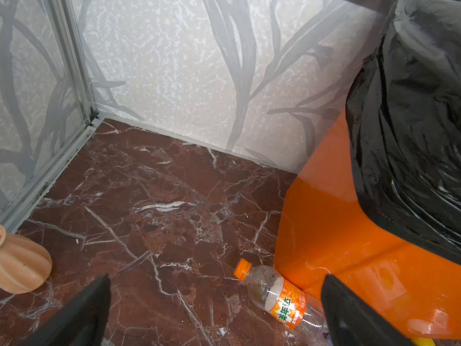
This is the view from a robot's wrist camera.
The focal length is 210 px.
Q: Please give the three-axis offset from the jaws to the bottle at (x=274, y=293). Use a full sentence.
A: The TCP reaches the bottle at (x=274, y=293) after a tool-frame translation of 9.5 centimetres right, 22.5 centimetres down and 15.1 centimetres forward.
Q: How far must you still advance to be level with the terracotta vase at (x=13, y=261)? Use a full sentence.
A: The axial distance from the jaws to the terracotta vase at (x=13, y=261) is 12.3 centimetres.
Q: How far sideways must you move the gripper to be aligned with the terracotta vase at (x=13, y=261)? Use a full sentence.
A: To line the gripper up with the terracotta vase at (x=13, y=261), it needs to move 24.1 centimetres left.
